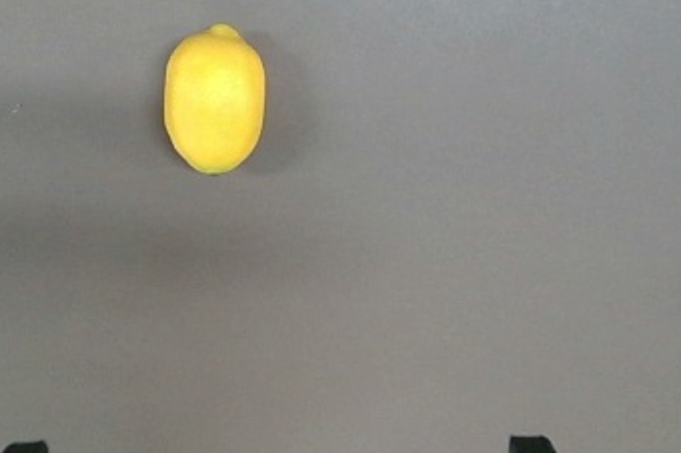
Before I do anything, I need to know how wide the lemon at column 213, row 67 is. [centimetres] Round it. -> approx. 6 centimetres
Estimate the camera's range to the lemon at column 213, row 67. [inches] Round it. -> approx. 18 inches
